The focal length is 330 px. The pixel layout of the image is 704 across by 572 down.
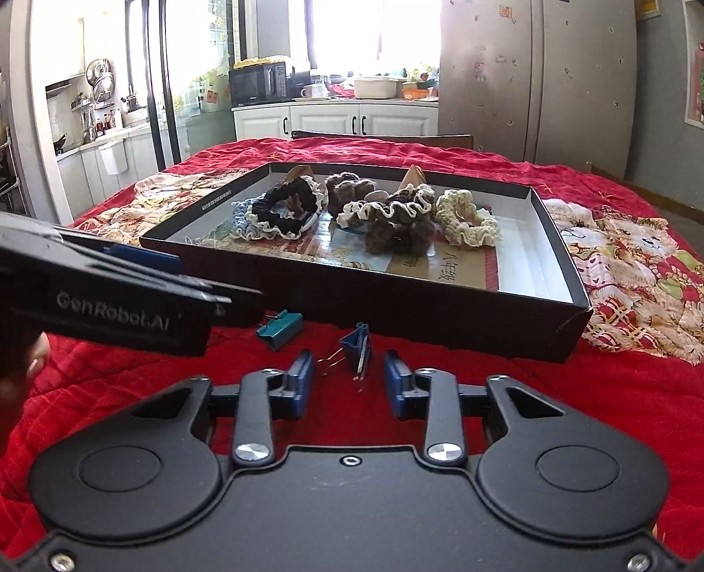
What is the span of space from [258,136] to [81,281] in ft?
7.182

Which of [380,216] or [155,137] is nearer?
[380,216]

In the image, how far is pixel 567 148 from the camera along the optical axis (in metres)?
1.097

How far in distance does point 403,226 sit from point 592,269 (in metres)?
0.180

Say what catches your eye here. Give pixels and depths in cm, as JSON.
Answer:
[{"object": "blue binder clip", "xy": [355, 348], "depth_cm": 16.1}, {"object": "microwave", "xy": [258, 84], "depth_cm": 179.4}]

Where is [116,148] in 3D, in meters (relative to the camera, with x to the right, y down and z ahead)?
(-2.027, -1.116, 2.141)

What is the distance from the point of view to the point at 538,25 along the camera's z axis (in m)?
0.859

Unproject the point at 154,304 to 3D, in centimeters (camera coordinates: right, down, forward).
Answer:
(-6.1, 0.8, 8.8)

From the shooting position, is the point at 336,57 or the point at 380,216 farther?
the point at 336,57

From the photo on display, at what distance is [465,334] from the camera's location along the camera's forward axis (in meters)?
0.171

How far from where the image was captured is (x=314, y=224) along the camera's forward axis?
12.18 inches

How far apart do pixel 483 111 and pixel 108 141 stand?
3061 millimetres

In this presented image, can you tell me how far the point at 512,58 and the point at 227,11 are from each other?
6.530ft

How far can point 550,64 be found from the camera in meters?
0.938

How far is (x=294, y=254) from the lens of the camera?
0.864 ft

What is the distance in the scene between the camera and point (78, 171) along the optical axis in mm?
2499

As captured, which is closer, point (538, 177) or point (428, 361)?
point (428, 361)

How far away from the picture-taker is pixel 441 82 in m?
1.166
